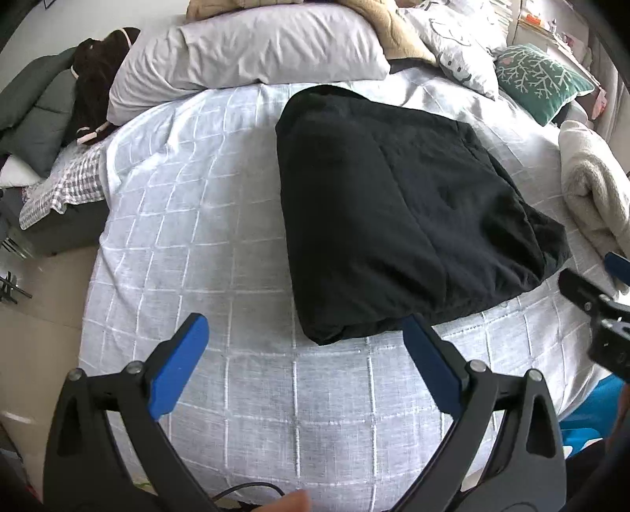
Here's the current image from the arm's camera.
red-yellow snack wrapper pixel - no red-yellow snack wrapper visible
the spot at (129, 345) camera depth - 238 mm
